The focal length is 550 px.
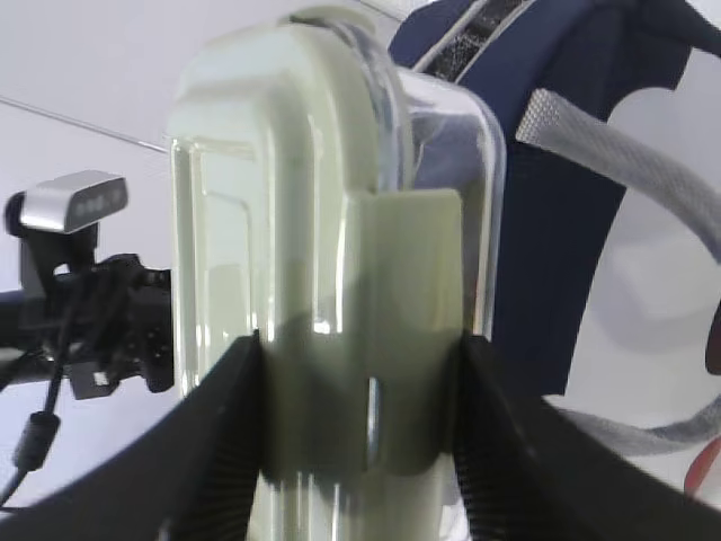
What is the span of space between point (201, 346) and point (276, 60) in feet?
0.25

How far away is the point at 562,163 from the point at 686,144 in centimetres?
8.0

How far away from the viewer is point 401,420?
96 mm

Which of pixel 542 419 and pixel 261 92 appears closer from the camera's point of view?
pixel 542 419

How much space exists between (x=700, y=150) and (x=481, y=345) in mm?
206

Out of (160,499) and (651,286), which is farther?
(651,286)

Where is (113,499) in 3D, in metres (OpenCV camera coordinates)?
(-0.028, 0.028, 0.063)

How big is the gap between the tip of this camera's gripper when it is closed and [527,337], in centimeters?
13.3

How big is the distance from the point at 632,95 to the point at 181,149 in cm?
20.2

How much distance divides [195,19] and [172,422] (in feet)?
2.56

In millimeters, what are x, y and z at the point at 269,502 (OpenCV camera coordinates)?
(-19, 50, 111)

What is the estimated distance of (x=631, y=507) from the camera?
0.06 metres

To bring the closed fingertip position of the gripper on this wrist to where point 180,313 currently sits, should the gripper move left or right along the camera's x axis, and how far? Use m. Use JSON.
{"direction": "left", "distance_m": 0.048}

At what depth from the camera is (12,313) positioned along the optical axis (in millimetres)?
364

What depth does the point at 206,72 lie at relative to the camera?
12.8cm

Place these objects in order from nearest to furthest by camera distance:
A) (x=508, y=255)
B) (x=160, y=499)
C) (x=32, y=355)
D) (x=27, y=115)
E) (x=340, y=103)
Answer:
1. (x=160, y=499)
2. (x=340, y=103)
3. (x=508, y=255)
4. (x=32, y=355)
5. (x=27, y=115)

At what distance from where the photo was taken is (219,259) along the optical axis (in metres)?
0.13

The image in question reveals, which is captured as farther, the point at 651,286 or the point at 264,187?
the point at 651,286

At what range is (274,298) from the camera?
0.10 m

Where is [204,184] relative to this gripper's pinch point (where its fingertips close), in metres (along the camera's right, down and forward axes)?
(-0.037, -0.041, 0.011)

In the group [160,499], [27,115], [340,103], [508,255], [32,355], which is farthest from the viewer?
[27,115]

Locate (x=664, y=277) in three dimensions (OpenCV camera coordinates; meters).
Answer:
(0.136, 0.013, 0.252)

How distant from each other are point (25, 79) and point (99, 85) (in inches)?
3.65

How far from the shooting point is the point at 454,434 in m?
0.11

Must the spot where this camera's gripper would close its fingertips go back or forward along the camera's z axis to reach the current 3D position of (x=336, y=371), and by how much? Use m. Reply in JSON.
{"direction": "back", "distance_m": 0.025}

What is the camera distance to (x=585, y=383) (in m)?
0.26

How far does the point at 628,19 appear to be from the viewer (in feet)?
0.76
